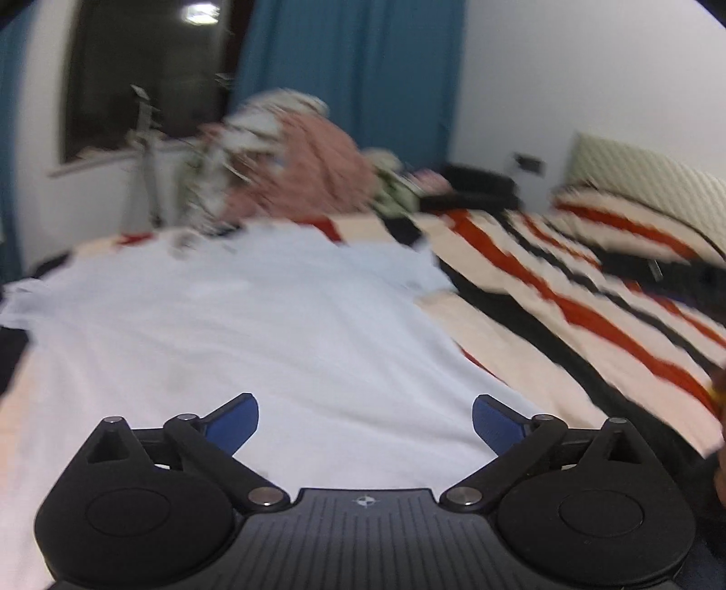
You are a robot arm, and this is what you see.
Query: Quick check: how far is the white T-shirt at (236, 327) from pixel (585, 213) in inches? Tell me briefly.
Result: Straight line: 52.0 in.
Query: how far is pixel (100, 158) from pixel (134, 131) in real life
In inches, please. Tell me briefly.
Result: ~9.5 in
Query: Give me the range from the camera to the white T-shirt at (236, 327). In inches, please. Answer in a sentence.
Result: I'd say 13.9 in.
Query: Estimate the real-world distance between pixel (264, 255) and pixel (336, 492). In inches, please. Tell me briefly.
Result: Roughly 20.5 in in a straight line.
Query: Tell me the distance from the viewpoint to pixel (336, 492). In inches, please. Tell me briefly.
Result: About 2.4 in from the camera.
